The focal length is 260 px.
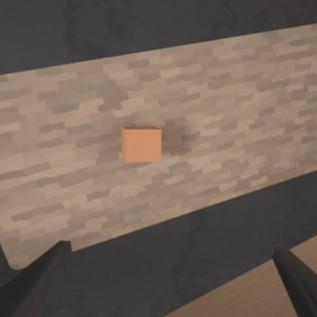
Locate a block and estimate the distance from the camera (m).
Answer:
(141, 144), 0.307 m

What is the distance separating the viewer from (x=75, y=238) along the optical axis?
0.359m

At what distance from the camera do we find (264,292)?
146.0cm

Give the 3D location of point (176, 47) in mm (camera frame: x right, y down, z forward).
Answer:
(23, -146, 339)

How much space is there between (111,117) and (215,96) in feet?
0.489

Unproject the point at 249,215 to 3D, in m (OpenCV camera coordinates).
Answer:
(0.152, 0.095, 0.418)

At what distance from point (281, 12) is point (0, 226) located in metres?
0.478

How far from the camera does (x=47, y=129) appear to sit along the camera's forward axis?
32.5cm

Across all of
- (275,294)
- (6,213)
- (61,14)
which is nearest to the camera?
(61,14)

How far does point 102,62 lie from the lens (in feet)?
1.062

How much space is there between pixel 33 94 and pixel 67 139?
0.207 feet

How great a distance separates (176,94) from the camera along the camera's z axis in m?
0.351

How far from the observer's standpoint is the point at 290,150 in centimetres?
41.1

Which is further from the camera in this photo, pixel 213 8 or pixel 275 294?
pixel 275 294

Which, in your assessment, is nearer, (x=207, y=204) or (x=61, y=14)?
(x=61, y=14)

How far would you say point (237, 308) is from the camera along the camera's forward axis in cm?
143.6

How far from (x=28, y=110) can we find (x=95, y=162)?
9.9 cm

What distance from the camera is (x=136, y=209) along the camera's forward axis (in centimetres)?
37.1
